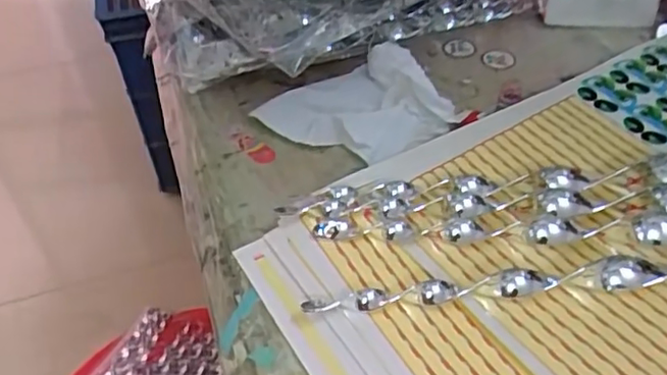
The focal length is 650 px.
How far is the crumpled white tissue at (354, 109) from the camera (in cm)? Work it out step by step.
Edges: (272, 131), (415, 58)
Actual size: about 11.4 cm
Apparent size = sqrt((415 - 272)^2 + (131 - 58)^2) = 161 px
Distance = focal length * actual size / apparent size = 650 * 11.4 / 161 = 46.0 cm
